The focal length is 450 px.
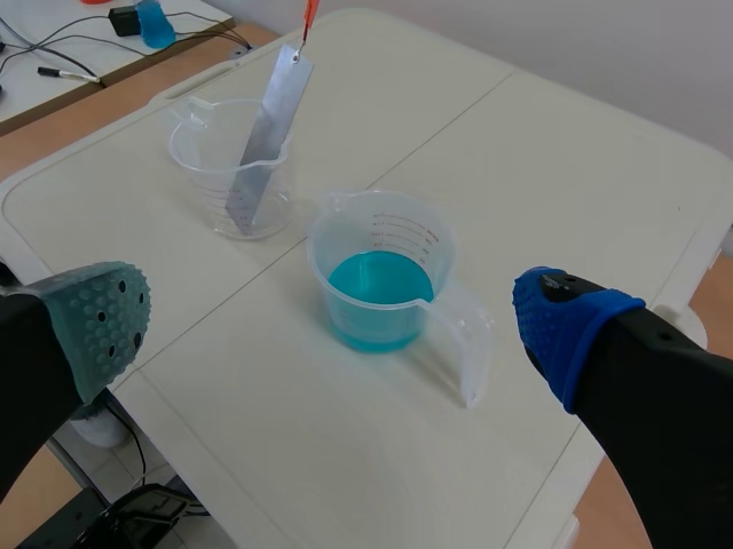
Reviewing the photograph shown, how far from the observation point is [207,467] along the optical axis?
0.924 ft

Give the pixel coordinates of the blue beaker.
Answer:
(384, 275)

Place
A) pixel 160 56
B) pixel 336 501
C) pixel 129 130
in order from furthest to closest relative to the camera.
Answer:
pixel 160 56, pixel 129 130, pixel 336 501

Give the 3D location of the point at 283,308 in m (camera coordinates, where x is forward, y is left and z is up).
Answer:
(0.349, 0.070, -0.028)

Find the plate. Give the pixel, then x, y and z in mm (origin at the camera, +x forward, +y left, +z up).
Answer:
[265,137], at (351, 85, 106)

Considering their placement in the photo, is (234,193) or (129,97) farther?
(129,97)

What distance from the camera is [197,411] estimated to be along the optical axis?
30.2 cm

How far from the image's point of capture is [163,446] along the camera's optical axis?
0.946ft

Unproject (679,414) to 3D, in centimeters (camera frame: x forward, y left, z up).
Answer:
(6.8, -4.7, -2.2)

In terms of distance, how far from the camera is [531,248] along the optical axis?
386 millimetres

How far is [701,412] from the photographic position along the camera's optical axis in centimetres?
6.5

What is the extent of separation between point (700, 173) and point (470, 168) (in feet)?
0.757

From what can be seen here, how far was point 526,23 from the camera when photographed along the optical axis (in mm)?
644

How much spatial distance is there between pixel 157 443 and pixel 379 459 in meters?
0.145

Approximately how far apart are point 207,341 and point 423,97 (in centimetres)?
35.6

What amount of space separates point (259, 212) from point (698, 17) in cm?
55.5

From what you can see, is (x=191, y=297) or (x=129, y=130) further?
(x=129, y=130)

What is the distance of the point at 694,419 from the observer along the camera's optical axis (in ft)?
0.215

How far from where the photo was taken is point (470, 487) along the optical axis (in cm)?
27.7
